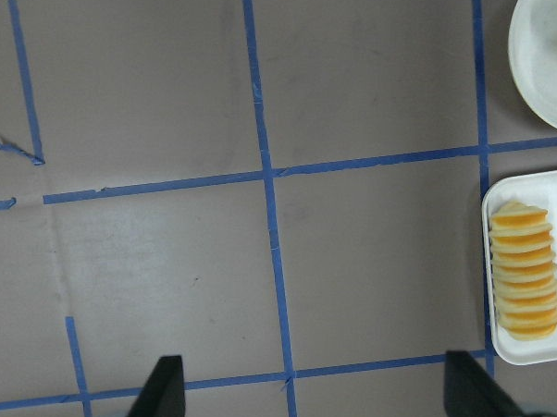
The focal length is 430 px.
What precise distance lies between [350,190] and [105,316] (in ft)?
1.030

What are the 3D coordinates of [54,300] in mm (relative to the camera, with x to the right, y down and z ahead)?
(-257, 106, 493)

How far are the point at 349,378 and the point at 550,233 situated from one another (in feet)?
0.932

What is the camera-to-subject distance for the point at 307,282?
0.492m

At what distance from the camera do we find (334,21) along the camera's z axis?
450mm

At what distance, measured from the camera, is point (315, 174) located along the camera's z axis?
0.474 metres

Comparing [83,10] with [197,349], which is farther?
[197,349]

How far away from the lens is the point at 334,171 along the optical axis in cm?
47.3

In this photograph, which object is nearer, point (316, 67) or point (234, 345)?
point (316, 67)

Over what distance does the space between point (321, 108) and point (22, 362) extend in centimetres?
45.4

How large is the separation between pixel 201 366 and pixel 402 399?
24.4cm

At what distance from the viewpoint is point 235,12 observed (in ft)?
1.471

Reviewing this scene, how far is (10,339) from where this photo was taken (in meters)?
0.500

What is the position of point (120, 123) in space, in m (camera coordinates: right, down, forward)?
(-0.170, -0.092, 0.465)

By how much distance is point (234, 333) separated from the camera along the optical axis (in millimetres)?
501

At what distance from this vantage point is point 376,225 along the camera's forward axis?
1.581 feet

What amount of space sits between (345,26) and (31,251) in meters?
0.423

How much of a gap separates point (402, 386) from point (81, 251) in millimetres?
403

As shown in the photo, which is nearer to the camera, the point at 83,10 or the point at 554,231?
the point at 83,10

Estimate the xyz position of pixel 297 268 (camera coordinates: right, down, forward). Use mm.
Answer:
(22, 68, 489)

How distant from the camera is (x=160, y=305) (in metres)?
0.495
